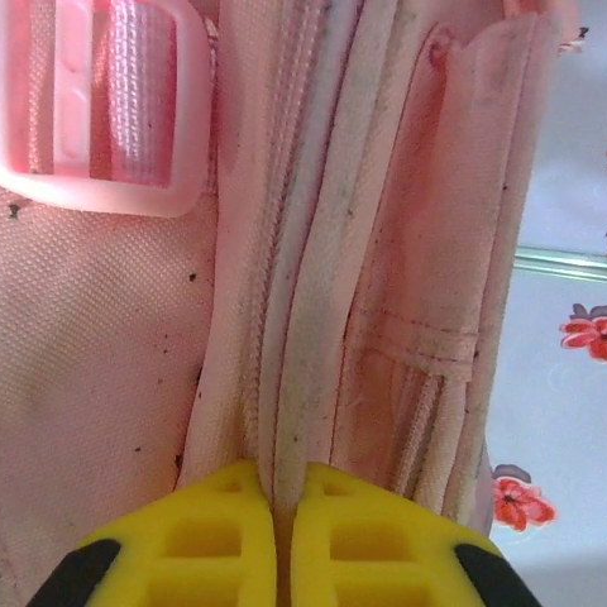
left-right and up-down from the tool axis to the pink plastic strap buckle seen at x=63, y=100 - 3.2 cm left, 6.3 cm up
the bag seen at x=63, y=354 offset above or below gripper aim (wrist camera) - 2.1 cm up
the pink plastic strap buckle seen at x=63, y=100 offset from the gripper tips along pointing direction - 0.8 cm
